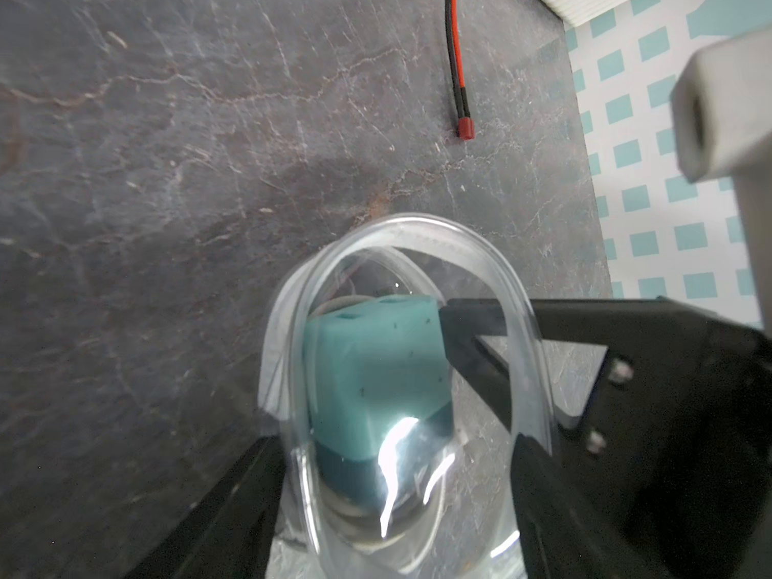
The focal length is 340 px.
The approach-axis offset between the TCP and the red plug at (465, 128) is 16.3 centimetres.
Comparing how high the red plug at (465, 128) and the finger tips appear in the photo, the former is higher.
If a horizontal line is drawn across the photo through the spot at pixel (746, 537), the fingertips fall above it.
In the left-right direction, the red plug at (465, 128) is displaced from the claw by 4.5 centimetres right.
